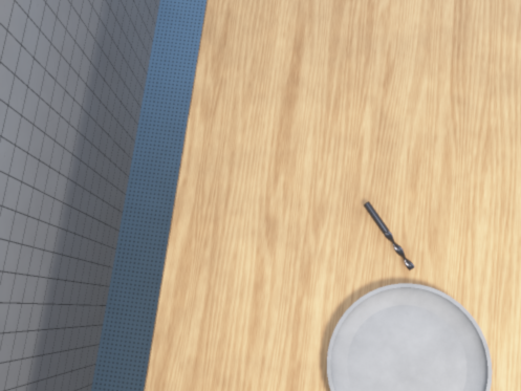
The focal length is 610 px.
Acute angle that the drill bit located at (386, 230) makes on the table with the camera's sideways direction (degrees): 57
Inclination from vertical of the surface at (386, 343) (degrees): 90
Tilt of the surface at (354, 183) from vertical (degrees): 90
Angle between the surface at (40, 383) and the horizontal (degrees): 90
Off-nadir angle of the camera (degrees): 11
